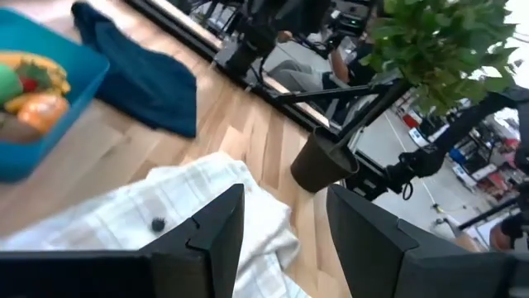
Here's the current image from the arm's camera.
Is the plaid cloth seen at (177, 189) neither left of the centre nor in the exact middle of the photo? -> no
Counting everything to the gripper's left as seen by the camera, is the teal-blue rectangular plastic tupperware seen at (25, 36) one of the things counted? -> yes
